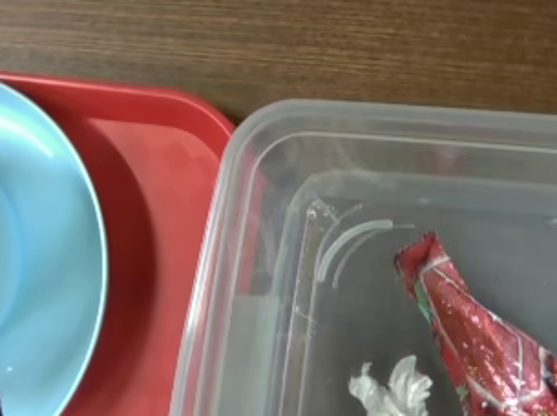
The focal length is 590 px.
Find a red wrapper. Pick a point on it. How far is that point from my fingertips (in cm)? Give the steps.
Where the fingertips would meet: pixel (283, 406), depth ≈ 9.5 cm
Red wrapper: pixel (512, 380), depth ≈ 21.3 cm
Ahead = object depth - fingertip depth = 21.3 - 9.5 = 11.8 cm
Right of the fingertips ≈ 8.2 cm
Down from the fingertips ≈ 3.4 cm
Distance = √(ahead² + right² + down²) = √(11.8² + 8.2² + 3.4²) = 14.8 cm
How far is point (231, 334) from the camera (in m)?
0.154
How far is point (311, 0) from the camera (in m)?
0.270
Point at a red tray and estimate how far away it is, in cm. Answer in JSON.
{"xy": [150, 135], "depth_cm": 26.6}
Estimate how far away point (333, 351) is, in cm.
24.0
